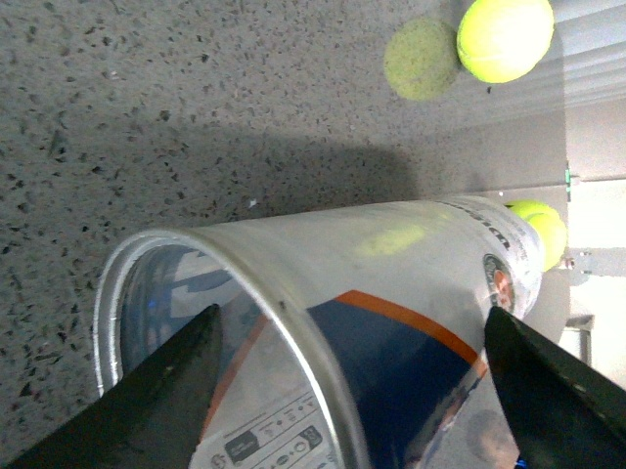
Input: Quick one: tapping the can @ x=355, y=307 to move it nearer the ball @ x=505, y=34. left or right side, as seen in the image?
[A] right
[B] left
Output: [B] left
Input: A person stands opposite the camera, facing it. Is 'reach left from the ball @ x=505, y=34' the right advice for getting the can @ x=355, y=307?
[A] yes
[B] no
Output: [B] no
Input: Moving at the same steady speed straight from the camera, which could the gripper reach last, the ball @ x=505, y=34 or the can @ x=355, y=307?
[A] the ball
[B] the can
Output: [A] the ball
